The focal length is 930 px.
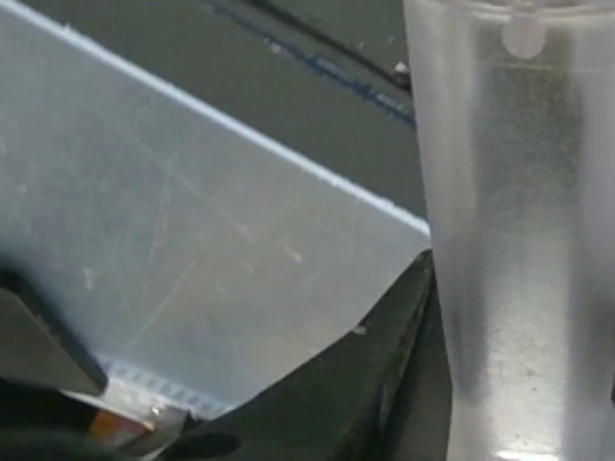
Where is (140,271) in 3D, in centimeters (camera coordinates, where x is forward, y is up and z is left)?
(57.4, -2.2, 9.1)

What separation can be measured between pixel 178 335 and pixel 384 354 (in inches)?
21.83

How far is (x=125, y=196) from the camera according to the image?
0.501 m

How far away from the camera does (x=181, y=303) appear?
599mm

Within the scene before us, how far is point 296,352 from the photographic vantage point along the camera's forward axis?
2.028ft

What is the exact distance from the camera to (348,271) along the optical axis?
50.4 cm

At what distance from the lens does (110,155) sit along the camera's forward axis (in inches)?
18.57

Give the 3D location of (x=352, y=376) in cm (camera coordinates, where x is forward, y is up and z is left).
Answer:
(9.4, -1.4, -0.5)

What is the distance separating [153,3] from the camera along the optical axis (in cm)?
36.5

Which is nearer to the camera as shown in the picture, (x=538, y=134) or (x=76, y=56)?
(x=538, y=134)

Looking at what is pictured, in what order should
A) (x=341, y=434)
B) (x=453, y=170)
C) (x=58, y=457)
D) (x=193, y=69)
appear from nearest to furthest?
(x=58, y=457) < (x=341, y=434) < (x=453, y=170) < (x=193, y=69)

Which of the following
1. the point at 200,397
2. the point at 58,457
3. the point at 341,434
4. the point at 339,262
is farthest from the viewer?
the point at 200,397

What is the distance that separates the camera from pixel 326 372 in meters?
0.096

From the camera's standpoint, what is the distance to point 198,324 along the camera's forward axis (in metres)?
0.618

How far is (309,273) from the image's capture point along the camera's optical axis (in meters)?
0.519

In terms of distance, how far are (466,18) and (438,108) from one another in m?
0.013

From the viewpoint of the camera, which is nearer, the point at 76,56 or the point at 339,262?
the point at 76,56

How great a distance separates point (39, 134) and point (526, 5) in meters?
0.422

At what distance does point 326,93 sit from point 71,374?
41.0 cm

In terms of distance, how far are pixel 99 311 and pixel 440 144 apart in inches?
22.38

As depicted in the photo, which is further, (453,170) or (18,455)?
(453,170)

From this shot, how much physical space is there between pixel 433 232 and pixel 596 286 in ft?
0.067

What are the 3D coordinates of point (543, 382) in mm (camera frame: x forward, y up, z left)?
(122, -20, -31)
